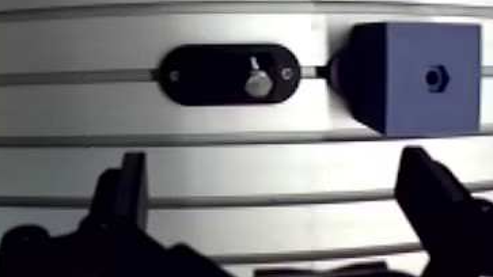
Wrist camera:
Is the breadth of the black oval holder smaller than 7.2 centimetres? Yes.
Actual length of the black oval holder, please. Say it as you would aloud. Eleven centimetres.
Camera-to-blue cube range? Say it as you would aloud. Thirty-two centimetres.
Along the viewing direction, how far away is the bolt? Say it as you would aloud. Thirty-four centimetres.
